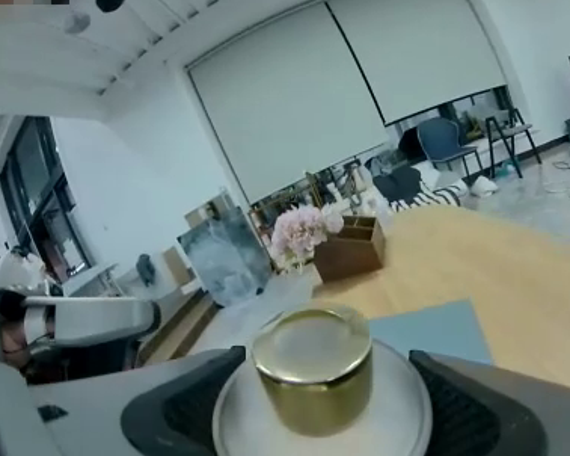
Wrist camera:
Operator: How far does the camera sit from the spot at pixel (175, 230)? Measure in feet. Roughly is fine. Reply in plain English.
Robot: The spot at pixel (175, 230) has a depth from the camera of 9 feet.
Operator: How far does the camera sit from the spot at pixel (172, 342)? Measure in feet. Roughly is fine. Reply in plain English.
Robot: The spot at pixel (172, 342) has a depth from the camera of 6 feet.
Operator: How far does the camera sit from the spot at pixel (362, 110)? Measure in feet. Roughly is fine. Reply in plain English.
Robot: The spot at pixel (362, 110) has a depth from the camera of 7 feet.
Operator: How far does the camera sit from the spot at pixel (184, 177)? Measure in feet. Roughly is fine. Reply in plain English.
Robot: The spot at pixel (184, 177) has a depth from the camera of 8 feet.
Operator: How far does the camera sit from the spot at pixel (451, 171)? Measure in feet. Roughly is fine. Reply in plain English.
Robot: The spot at pixel (451, 171) has a depth from the camera of 5 feet.
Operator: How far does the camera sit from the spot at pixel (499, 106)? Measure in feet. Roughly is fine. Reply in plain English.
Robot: The spot at pixel (499, 106) has a depth from the camera of 6 feet.
